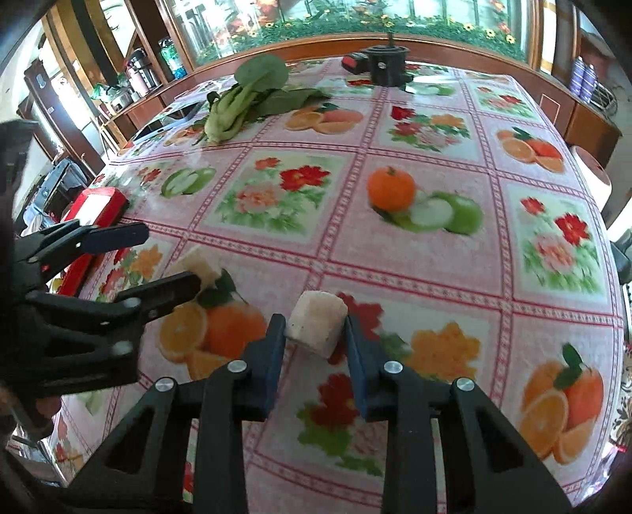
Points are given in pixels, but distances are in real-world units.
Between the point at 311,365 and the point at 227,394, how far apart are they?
2.60 inches

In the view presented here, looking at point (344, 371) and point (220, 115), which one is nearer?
point (344, 371)

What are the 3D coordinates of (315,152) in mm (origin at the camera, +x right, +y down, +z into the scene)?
(2, -100, 210)

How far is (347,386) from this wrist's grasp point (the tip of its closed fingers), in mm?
37

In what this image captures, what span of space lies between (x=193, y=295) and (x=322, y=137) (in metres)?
0.189

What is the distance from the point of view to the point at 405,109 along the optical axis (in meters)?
0.232

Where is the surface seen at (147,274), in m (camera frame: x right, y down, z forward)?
(-0.145, 0.012, 0.178)

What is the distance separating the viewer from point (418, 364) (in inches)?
4.30

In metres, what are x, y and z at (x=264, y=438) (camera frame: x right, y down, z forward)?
(-0.026, 0.096, 0.104)

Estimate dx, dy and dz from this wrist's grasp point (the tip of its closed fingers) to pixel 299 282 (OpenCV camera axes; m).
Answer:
(-0.009, -0.024, 0.018)

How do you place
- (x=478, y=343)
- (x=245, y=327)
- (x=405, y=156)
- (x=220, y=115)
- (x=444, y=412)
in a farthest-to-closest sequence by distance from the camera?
(x=220, y=115) > (x=405, y=156) > (x=245, y=327) > (x=478, y=343) > (x=444, y=412)

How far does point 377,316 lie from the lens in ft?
0.417

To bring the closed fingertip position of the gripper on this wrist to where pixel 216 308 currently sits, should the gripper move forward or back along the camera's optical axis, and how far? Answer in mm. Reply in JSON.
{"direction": "forward", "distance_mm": 20}

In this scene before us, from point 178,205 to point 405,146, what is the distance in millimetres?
227

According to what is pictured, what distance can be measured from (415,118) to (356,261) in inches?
7.57

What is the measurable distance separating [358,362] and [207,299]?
0.379 feet

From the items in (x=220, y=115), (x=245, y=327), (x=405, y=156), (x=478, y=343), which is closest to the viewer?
(x=478, y=343)

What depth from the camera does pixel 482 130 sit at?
188 mm

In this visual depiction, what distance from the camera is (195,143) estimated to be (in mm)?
285

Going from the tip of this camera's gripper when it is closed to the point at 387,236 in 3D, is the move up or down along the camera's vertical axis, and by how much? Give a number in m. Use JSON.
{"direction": "up", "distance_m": 0.052}

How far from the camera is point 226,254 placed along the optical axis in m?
0.169

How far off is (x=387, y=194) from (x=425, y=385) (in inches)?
4.53

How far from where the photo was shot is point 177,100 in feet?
1.549

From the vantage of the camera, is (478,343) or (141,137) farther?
(141,137)

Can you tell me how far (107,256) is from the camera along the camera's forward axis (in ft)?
0.688

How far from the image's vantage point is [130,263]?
19.1 centimetres
